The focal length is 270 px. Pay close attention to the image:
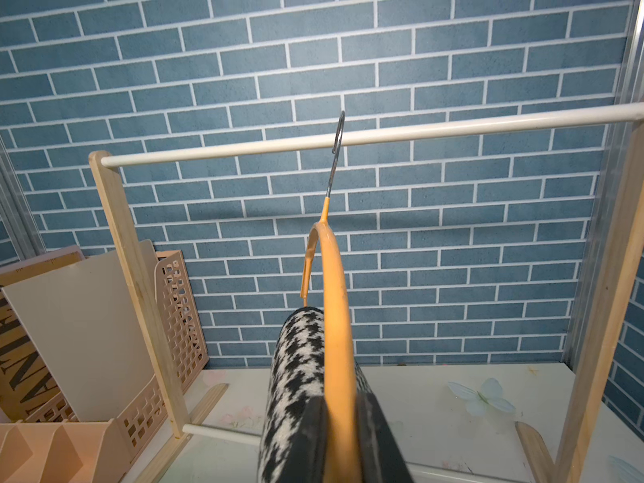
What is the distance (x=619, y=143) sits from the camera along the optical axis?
1.473 feet

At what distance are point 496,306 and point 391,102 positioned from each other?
0.461 m

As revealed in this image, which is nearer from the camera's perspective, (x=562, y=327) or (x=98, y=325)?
(x=98, y=325)

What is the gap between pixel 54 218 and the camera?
637mm

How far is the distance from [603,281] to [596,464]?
0.337 metres

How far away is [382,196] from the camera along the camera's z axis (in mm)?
546

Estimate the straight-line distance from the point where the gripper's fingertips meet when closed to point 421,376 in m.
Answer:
0.577

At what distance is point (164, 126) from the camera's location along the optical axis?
0.555 meters

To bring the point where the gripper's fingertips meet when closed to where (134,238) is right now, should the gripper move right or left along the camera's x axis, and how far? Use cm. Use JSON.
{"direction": "left", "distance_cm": 27.7}

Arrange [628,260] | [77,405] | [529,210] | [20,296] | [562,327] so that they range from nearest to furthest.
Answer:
[628,260], [20,296], [77,405], [529,210], [562,327]

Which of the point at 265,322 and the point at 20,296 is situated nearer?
the point at 20,296

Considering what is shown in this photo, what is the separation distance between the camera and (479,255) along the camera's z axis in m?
0.555

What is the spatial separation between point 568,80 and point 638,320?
1.378 feet

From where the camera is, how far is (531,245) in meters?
0.540

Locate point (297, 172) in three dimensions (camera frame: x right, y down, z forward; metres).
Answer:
(-0.047, -0.129, 0.552)

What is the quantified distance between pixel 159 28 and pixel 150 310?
45.9 cm

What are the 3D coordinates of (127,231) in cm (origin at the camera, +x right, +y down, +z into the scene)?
(-27.5, -1.2, 40.1)

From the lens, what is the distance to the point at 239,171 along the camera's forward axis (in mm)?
565

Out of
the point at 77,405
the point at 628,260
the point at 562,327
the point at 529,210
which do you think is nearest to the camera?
the point at 628,260

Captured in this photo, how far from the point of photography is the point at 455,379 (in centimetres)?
56.3

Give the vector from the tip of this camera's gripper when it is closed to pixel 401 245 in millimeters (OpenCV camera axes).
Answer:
(163, -45, 473)

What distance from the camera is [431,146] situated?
1.679 ft

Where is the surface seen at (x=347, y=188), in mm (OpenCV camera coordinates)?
(54, -98, 549)

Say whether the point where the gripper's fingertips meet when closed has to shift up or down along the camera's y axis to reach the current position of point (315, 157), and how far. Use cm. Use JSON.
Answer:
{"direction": "up", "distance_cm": 20.6}

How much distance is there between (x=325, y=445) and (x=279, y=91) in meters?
0.547

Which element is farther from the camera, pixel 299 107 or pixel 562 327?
pixel 562 327

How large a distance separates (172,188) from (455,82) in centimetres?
58.3
